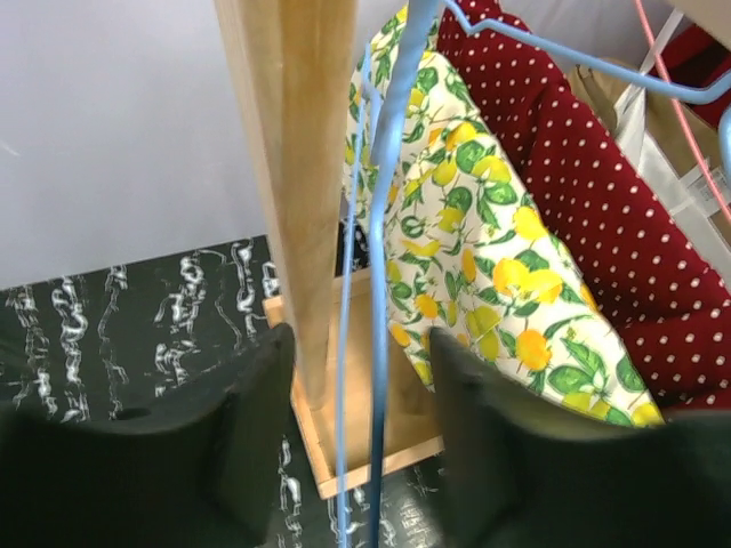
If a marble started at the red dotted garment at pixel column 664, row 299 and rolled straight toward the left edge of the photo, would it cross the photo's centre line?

yes

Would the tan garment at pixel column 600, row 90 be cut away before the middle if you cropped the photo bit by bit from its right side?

yes

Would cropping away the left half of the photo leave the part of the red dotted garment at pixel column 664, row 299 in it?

yes

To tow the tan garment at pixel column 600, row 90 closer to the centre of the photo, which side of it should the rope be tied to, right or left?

left

